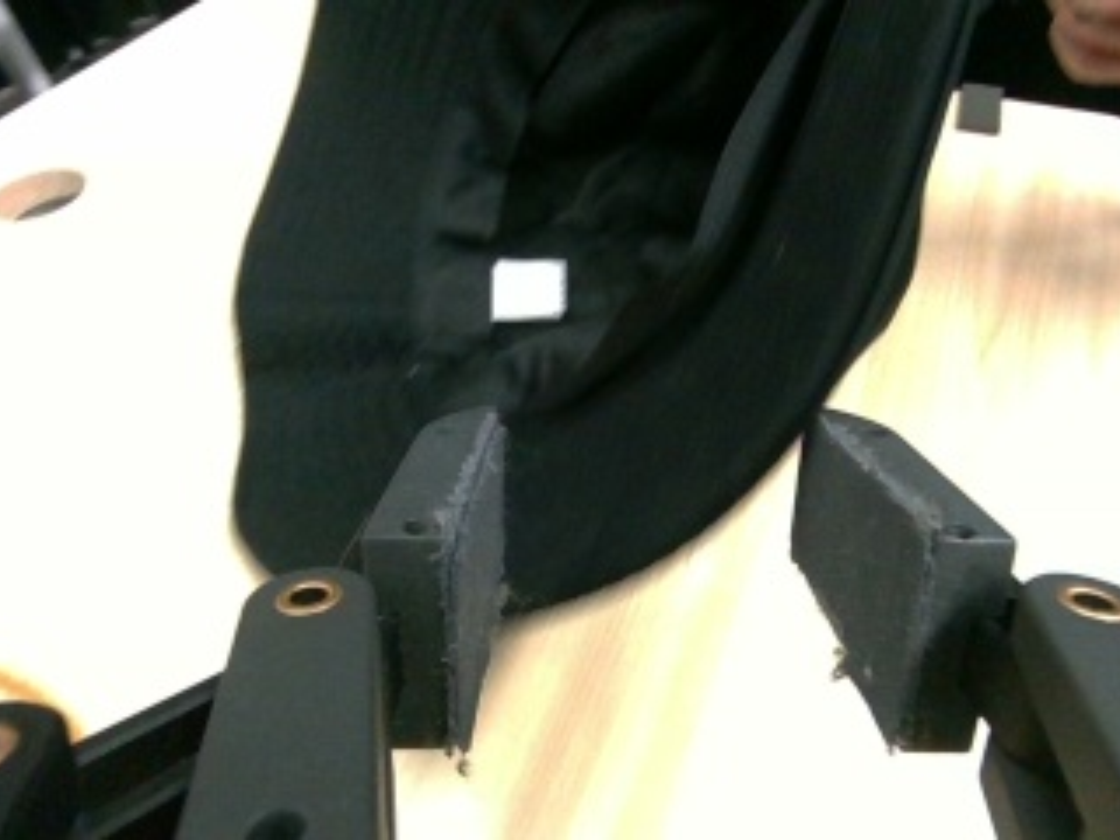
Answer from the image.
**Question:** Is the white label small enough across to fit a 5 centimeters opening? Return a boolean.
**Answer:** True

